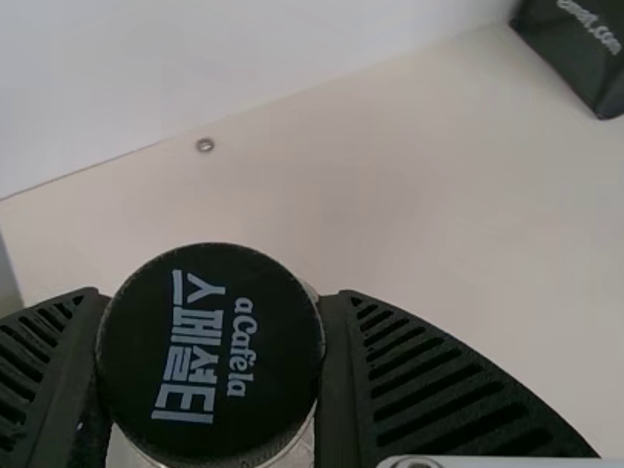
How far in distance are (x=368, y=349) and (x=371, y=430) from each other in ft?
0.068

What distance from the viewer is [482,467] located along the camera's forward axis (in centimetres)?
7.1

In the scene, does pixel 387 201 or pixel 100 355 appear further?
pixel 387 201

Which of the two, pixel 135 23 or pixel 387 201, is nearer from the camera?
pixel 135 23

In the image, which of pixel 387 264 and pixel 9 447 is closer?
pixel 9 447

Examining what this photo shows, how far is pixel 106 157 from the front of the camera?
46.4cm

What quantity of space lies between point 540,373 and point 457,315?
6.5cm

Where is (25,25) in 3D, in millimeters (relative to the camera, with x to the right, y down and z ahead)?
(-169, -123, 341)

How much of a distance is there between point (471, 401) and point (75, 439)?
0.190 feet

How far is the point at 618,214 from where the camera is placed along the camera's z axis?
486 millimetres

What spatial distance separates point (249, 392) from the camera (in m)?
0.096

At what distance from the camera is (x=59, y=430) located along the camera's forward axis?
0.081 m

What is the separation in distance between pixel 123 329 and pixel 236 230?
34.9cm

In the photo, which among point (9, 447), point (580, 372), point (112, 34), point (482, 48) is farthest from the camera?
point (482, 48)

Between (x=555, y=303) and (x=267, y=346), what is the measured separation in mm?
388

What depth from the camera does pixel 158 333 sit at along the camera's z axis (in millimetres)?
100

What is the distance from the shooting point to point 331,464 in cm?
8.0

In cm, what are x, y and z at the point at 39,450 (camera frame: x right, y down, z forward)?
(-3.7, 2.9, 7.7)

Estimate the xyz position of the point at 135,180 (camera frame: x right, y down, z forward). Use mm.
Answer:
(-139, -42, 461)

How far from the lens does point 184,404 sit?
94 mm

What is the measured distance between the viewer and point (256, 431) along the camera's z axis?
0.093 meters

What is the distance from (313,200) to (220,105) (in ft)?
0.357

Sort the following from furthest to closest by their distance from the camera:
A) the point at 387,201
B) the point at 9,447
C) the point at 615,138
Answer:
the point at 615,138, the point at 387,201, the point at 9,447
